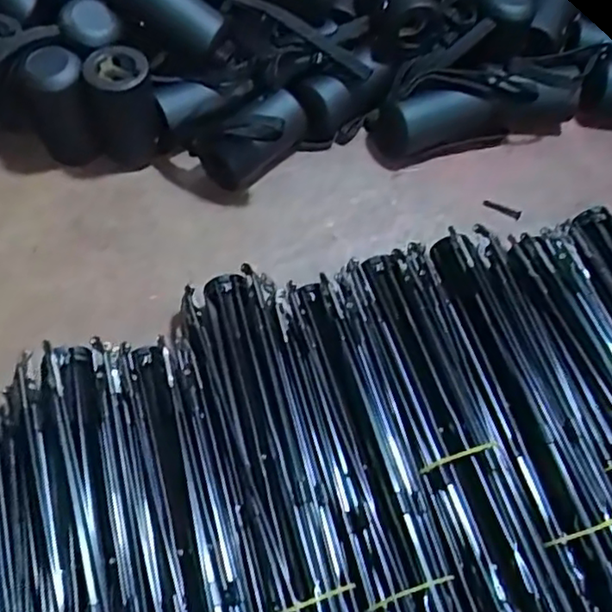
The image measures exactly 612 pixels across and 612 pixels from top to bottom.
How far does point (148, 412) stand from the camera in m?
0.287

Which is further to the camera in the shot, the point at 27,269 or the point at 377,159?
the point at 377,159

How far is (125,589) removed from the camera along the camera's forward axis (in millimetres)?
251

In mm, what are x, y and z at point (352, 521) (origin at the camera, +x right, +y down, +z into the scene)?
(19, 87, 271)

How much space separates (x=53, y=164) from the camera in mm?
391

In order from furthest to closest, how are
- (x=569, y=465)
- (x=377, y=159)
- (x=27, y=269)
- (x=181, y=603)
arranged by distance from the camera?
(x=377, y=159) → (x=27, y=269) → (x=569, y=465) → (x=181, y=603)

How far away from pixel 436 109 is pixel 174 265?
17.3 cm

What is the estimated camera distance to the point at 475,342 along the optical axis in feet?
1.034

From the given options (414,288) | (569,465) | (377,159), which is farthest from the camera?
(377,159)

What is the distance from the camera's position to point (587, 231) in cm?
35.7

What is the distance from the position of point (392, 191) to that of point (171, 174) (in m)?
0.130

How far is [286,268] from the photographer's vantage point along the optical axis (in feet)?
1.180

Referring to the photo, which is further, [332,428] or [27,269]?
[27,269]

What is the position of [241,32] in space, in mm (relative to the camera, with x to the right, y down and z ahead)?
(-36, -154, 374)

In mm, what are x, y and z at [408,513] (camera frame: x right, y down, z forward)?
(41, 84, 270)

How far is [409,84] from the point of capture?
389mm

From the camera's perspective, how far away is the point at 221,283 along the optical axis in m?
0.325

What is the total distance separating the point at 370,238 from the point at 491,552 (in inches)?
7.06

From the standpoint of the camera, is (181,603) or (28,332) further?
(28,332)

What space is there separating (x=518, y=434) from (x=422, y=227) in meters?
0.138

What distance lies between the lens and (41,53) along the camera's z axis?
0.346m

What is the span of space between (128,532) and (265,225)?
178mm

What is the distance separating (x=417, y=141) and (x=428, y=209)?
4.1 cm
